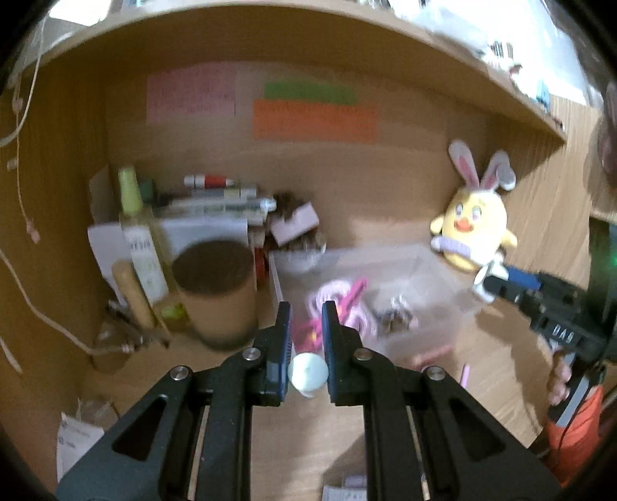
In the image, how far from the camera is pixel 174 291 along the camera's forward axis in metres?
0.219

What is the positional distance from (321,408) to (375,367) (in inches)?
7.79

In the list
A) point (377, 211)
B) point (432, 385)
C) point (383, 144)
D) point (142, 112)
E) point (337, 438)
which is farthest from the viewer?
point (377, 211)

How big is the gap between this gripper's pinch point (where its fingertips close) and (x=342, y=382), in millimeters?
65

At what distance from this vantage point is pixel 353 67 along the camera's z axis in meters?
0.288

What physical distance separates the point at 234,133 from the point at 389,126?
10.41 inches

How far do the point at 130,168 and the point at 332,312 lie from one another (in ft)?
0.715

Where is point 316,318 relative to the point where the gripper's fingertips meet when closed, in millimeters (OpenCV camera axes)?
(11, 50, 157)

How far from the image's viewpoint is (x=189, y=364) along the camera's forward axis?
0.239 m

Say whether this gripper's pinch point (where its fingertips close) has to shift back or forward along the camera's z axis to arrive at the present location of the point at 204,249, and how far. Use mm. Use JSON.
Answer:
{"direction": "forward", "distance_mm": 115}

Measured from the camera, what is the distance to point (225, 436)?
0.133 ft

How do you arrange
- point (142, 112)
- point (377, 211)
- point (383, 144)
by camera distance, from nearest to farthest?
point (142, 112) < point (383, 144) < point (377, 211)

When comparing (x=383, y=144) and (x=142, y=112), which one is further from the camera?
(x=383, y=144)

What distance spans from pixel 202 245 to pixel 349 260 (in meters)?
0.206

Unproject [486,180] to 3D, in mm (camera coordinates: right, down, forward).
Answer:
(383, -150, 387)

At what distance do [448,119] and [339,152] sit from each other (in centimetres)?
25.4

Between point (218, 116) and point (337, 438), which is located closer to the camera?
point (337, 438)

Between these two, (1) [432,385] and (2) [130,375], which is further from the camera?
(2) [130,375]

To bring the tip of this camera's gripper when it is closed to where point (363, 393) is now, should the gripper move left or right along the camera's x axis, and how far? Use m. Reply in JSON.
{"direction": "right", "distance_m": 0.018}

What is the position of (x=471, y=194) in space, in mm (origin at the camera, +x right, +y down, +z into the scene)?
(330, -112, 387)

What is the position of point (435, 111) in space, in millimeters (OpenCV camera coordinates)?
(249, -269, 356)

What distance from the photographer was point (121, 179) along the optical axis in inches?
6.50

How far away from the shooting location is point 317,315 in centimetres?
29.4

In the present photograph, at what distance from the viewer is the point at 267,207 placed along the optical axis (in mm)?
296

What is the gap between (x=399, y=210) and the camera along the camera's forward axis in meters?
0.469

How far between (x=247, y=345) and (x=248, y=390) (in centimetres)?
23.7

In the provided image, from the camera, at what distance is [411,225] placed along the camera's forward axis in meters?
0.499
